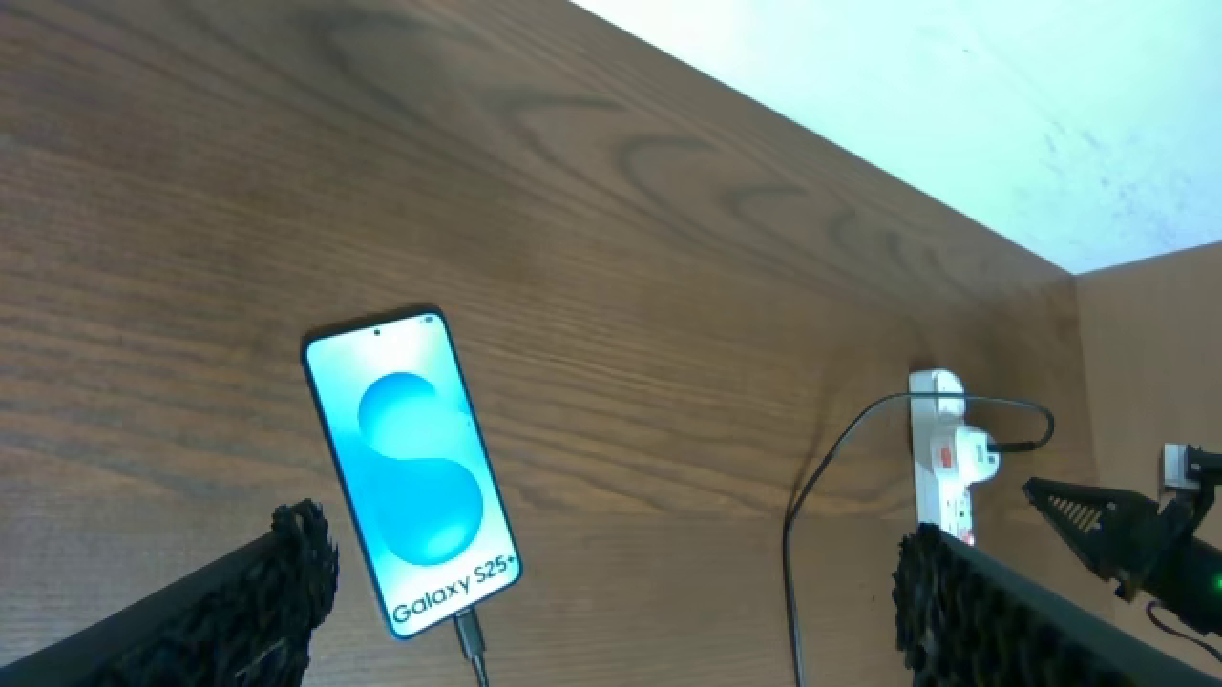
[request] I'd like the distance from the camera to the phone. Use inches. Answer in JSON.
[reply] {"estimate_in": 12.6}
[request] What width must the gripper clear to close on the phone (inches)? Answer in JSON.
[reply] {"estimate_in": 2.9}
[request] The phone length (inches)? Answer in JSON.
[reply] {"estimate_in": 6.3}
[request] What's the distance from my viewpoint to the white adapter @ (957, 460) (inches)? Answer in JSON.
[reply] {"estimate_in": 21.1}
